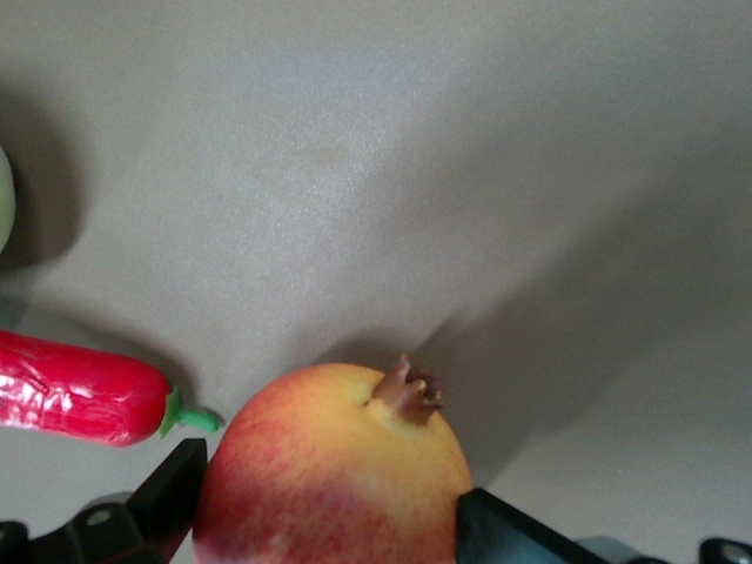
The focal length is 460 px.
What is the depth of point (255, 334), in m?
0.174
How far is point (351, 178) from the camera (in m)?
0.156
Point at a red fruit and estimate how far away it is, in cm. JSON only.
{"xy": [334, 470], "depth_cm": 11.4}
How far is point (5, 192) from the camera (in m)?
0.154
